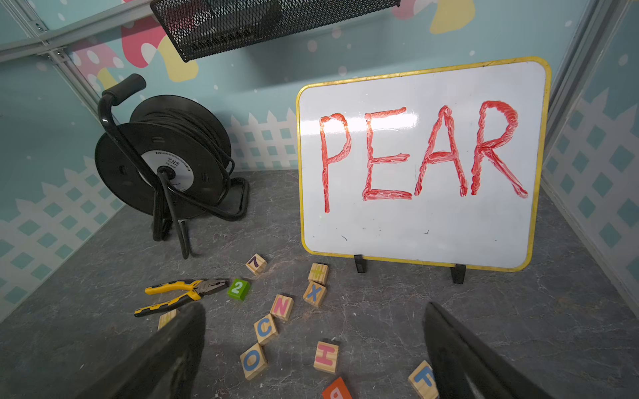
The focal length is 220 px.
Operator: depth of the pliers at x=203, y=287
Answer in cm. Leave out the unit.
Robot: 42.8
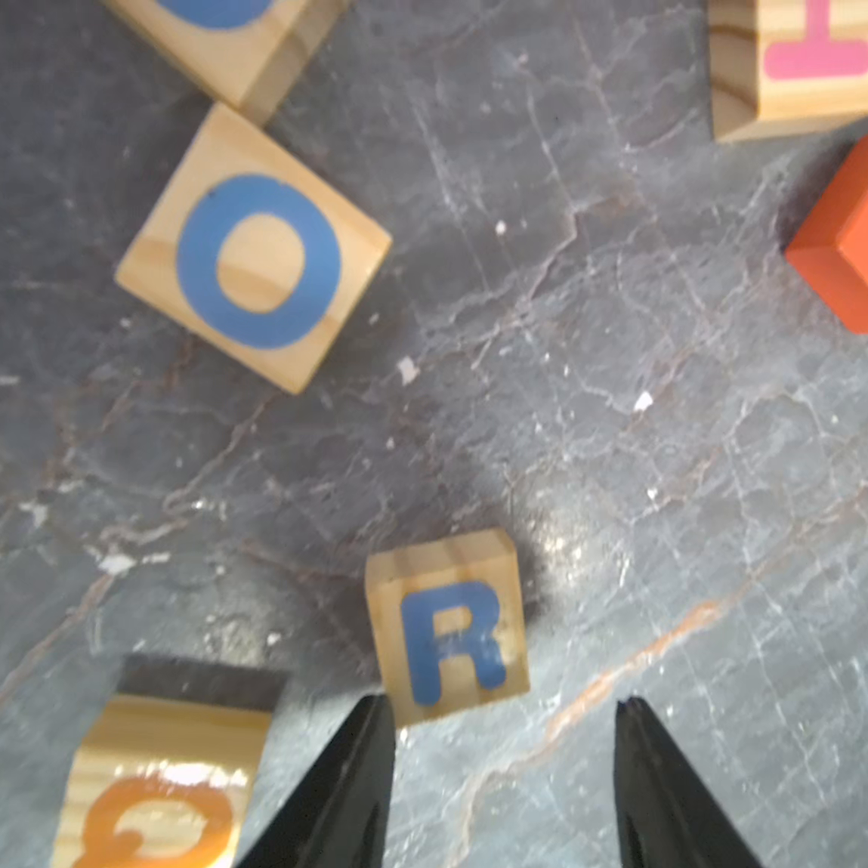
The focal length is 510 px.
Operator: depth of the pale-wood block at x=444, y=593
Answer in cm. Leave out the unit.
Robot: 9.6
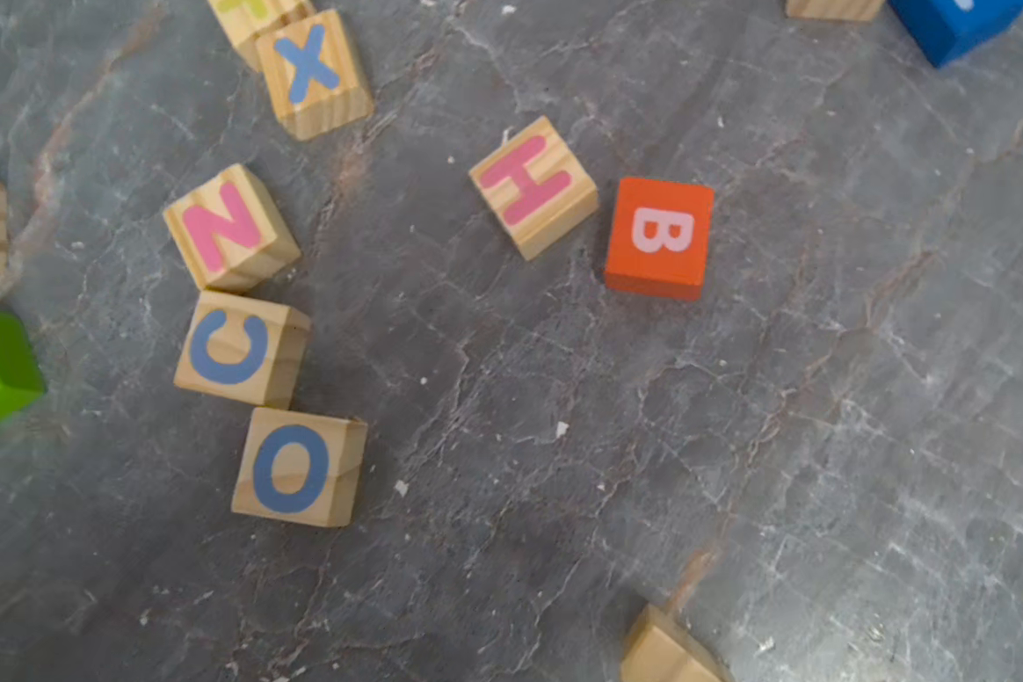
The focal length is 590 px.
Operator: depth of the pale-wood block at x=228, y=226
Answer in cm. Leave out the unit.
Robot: 18.7
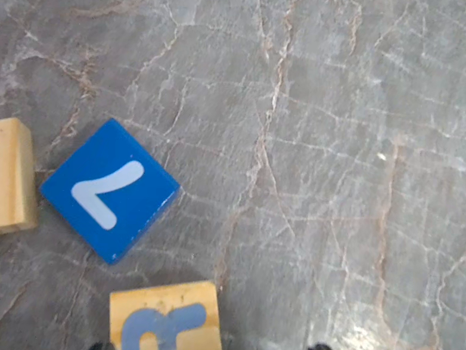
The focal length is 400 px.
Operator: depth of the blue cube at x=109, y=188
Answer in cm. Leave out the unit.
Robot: 11.7
